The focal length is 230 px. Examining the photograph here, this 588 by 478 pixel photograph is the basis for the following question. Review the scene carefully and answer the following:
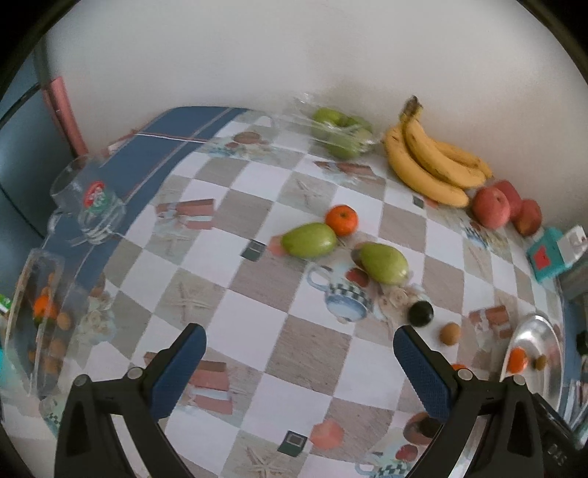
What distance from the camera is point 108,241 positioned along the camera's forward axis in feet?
0.805

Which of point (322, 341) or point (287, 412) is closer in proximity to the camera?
point (287, 412)

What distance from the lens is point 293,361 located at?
0.194 metres

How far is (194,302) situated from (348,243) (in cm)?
18.3

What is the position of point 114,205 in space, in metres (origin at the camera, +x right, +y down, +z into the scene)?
(-0.272, -0.079, 0.248)

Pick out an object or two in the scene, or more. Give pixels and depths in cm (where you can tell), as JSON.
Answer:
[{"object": "clear container", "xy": [40, 320]}, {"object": "small orange", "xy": [341, 219], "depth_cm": 24.1}, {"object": "green fruits", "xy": [308, 239], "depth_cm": 22.2}, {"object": "glass mug", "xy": [88, 200]}]

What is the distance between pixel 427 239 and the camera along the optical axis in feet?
0.868

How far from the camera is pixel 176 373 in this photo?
0.237 feet

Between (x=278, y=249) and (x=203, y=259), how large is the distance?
0.086 m

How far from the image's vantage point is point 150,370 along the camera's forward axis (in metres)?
0.064

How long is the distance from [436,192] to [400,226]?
98 mm

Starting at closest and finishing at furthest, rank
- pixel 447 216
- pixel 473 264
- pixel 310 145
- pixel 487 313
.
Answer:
pixel 487 313 < pixel 473 264 < pixel 447 216 < pixel 310 145

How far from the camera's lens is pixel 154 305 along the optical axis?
21.0cm

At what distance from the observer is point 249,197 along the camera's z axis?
283mm

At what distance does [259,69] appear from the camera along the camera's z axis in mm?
348

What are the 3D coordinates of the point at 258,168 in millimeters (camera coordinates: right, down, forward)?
(-56, -133, 309)

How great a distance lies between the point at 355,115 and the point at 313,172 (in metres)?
0.178

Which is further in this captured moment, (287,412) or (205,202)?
(205,202)
